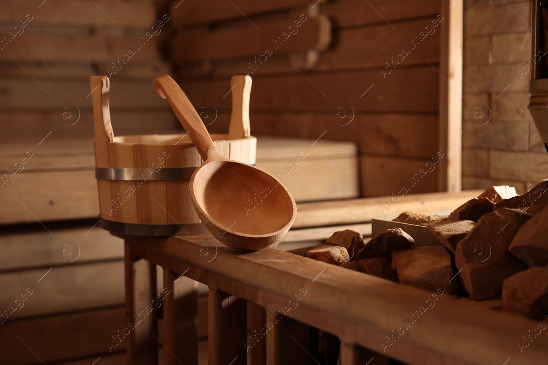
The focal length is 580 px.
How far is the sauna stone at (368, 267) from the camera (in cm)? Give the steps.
Opposite edges: (340, 264), (397, 279)
True span ~ 11.8 cm
Apparent span = sqrt((397 - 340)**2 + (279 - 264)**2) = 59 px
Distance = focal length * true span / apparent span = 580 * 11.8 / 59 = 116.0 cm
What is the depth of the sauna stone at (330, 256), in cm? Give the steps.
Opposite edges: (308, 251), (348, 261)
True span ~ 8.9 cm
Apparent span = sqrt((348 - 308)**2 + (261 - 251)**2) = 41 px
Distance = focal length * true span / apparent span = 580 * 8.9 / 41 = 125.9 cm
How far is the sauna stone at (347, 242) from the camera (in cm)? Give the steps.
Opposite edges: (326, 240), (355, 259)
True span ~ 7.9 cm
Apparent span = sqrt((355 - 326)**2 + (259 - 240)**2) = 35 px
Distance = focal length * true span / apparent span = 580 * 7.9 / 35 = 130.9 cm
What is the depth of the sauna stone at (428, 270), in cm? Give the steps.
Opposite edges: (391, 267), (455, 267)
True span ~ 11.2 cm
Apparent span = 455 - 391 = 64 px
Distance = focal length * true span / apparent span = 580 * 11.2 / 64 = 101.5 cm
